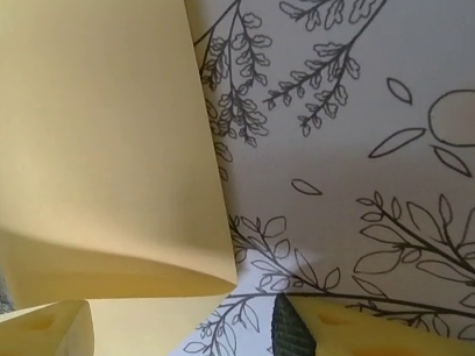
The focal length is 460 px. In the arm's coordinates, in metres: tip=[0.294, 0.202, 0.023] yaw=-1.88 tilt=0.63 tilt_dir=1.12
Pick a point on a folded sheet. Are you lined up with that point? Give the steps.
Folded sheet: at (61, 76)
Where the gripper would land if lowered vertically: (215, 288)
Offset right in the picture ≈ -0.039 m
Offset up in the picture ≈ 0.045 m
Picture right, in the arm's axes = (cos(yaw), sin(yaw)) = (cos(-1.88), sin(-1.88)) = (-0.304, -0.953)
Picture up, in the arm's axes = (-sin(yaw), cos(yaw)) = (0.953, -0.304)
Move = offset right × picture right + offset up × picture up = -0.039 × (-0.304, -0.953) + 0.045 × (0.953, -0.304) = (0.055, 0.023) m
New position = tip + move = (0.294, 0.202) + (0.055, 0.023) = (0.349, 0.225) m
Distance to move = √(0.055² + 0.023²) = 0.060 m
Lined up (within 0.02 m)? 0.060 ≥ 0.02, so no
